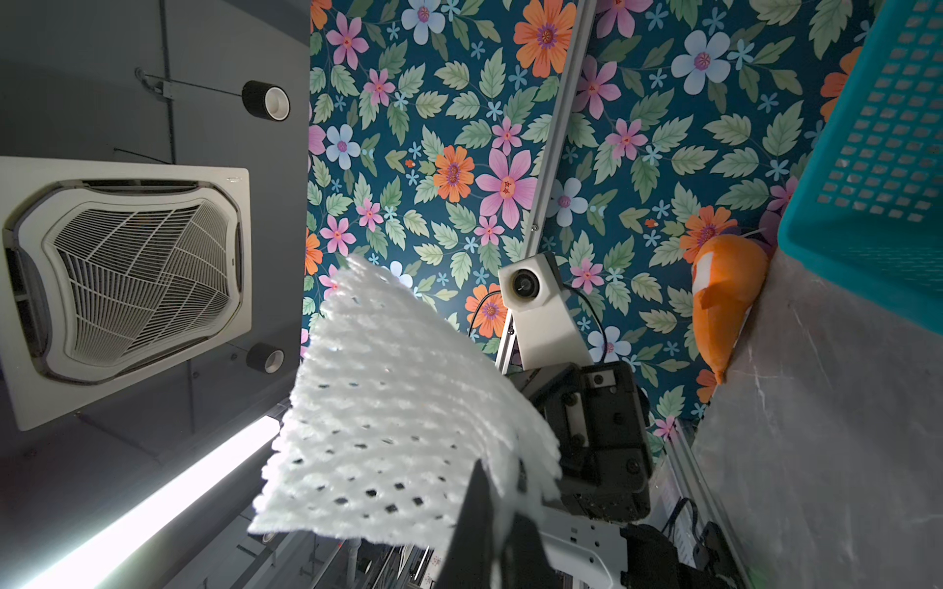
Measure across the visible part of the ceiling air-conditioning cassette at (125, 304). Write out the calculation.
Real size ≈ 90.0 cm
Opposite edges: (125, 163), (125, 387)
Size in the image = 387 − 163 = 224 px
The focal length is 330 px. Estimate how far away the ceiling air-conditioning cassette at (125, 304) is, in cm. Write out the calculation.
Distance from the camera = focal length × real size ÷ size in the image = 330 × 90.0 ÷ 224 = 132.6 cm
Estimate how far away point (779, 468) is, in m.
0.410
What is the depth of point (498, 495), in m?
0.082
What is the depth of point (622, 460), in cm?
20.2
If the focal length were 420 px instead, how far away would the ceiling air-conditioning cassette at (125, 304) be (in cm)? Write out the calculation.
Distance from the camera = focal length × real size ÷ size in the image = 420 × 90.0 ÷ 224 = 168.8 cm
